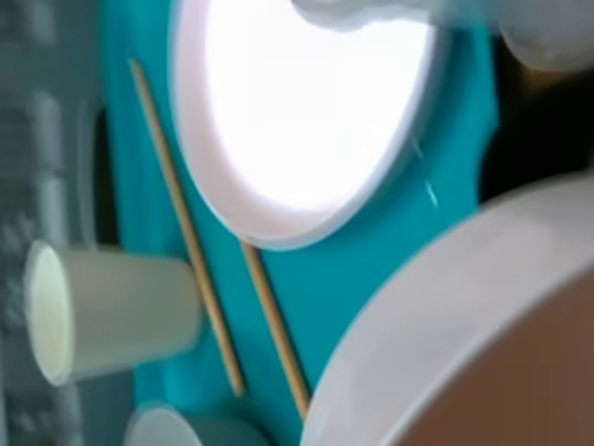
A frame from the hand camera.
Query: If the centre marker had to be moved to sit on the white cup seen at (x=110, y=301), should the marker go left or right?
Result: left
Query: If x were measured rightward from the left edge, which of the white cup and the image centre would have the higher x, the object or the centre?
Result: the centre
